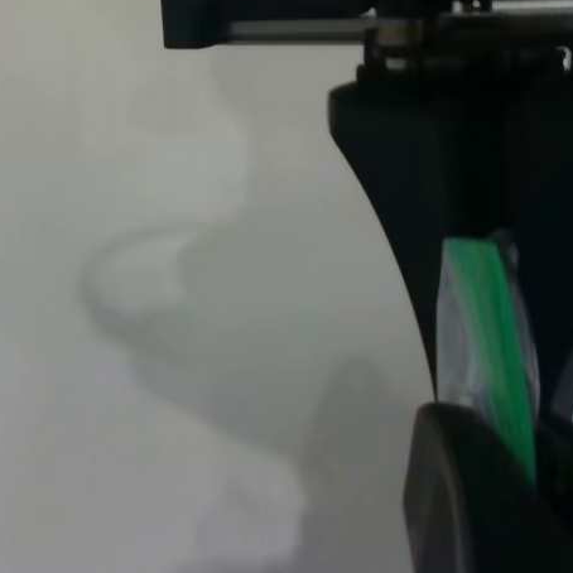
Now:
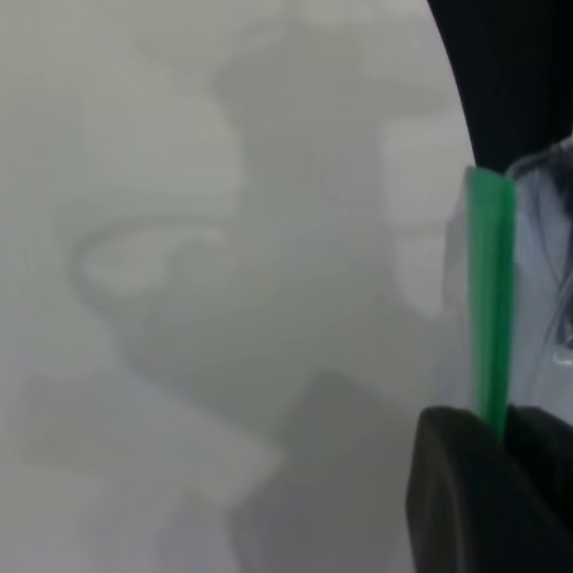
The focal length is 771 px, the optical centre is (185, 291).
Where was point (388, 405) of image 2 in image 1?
[394, 365]
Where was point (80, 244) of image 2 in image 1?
[66, 228]
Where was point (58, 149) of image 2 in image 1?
[33, 126]
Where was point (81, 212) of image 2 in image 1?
[63, 194]
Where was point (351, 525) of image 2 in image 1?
[361, 494]
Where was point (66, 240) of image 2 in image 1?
[52, 226]
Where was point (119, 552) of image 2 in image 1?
[134, 540]
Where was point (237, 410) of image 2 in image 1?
[239, 387]
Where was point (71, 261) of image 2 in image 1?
[59, 249]
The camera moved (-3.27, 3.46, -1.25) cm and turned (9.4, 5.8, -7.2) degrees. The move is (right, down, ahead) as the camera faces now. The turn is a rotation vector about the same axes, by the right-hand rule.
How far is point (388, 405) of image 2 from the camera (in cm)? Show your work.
Same point in image 1: (394, 365)
Lens distortion: small
With the camera's turn undone = (394, 365) rotated by (-9.4, -5.8, 7.2) degrees = (299, 514)
Shift in y = 514 - 405 = 109 px
Pixels from centre = 514 - 291 = 223 px
Depth = (focal length × move down - pixels from centre × move ahead) / shift = (771 × 3.46 - 223 × (-1.25)) / 109 = (2667.66 - (-278.75)) / 109 = 2946.41 / 109 = 27.0 cm
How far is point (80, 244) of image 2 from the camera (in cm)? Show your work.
Same point in image 1: (66, 228)
Lens distortion: small
With the camera's turn undone = (66, 228) rotated by (-9.4, -5.8, 7.2) degrees = (-14, 335)
Shift in x = -14 - 80 = -94 px
Pixels from centre = -14 - 185 = -199 px
Depth = (focal length × move right - pixels from centre × move ahead) / shift = (771 × (-3.27) - (-199) × (-1.25)) / (-94) = (-2521.17 - 248.75) / (-94) = -2769.92 / (-94) = 29.5 cm
